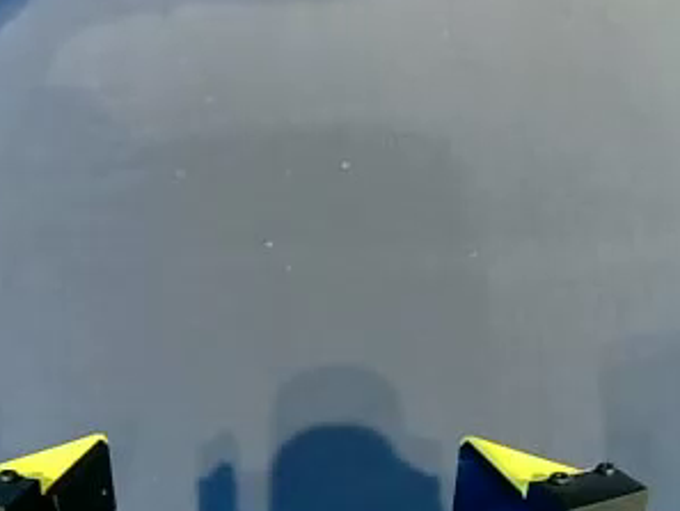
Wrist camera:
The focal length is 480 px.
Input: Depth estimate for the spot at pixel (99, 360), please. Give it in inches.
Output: That's 9.9 inches.
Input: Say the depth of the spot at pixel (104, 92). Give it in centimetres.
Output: The camera is 31.1 centimetres from the spot at pixel (104, 92).
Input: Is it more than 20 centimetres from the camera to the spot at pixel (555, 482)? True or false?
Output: false
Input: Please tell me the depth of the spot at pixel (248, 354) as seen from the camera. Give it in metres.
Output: Roughly 0.254 metres from the viewpoint.
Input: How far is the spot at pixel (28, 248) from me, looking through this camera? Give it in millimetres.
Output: I'd estimate 273 millimetres.
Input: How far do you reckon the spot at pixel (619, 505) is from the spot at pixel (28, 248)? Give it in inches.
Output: Just about 13.2 inches.
